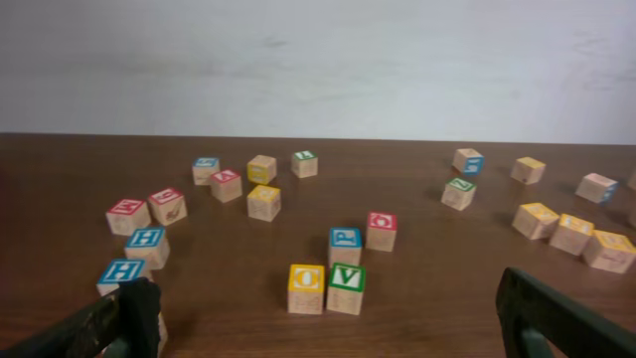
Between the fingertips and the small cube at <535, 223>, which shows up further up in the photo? In the photo, the small cube at <535, 223> appears further up.
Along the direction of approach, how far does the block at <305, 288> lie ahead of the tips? That'd be 13.3 centimeters.
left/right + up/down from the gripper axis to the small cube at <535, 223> Move the gripper 25.7 centimeters right and 14.1 centimeters down.
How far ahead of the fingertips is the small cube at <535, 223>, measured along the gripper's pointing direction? Something like 24.8 centimeters.
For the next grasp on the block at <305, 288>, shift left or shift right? My answer: left.
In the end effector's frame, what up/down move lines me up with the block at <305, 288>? The up/down move of the end effector in its own frame that lines it up with the block at <305, 288> is 13.1 centimeters down.
